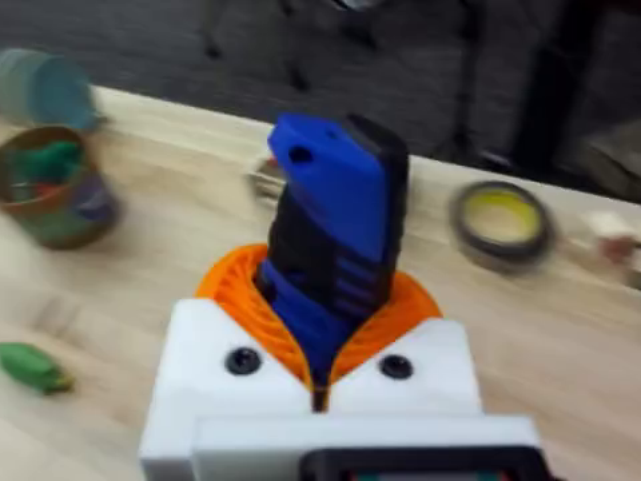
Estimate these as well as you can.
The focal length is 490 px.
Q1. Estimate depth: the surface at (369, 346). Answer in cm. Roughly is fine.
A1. 15 cm

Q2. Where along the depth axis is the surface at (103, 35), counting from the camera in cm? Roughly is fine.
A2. 271 cm

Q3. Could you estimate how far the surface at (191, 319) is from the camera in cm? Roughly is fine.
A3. 15 cm

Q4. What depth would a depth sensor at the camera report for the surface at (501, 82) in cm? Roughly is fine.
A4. 217 cm

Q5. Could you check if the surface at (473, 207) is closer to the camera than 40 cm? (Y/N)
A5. N

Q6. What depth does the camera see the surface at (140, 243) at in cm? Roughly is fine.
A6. 61 cm

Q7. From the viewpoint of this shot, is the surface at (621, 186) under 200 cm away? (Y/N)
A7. Y

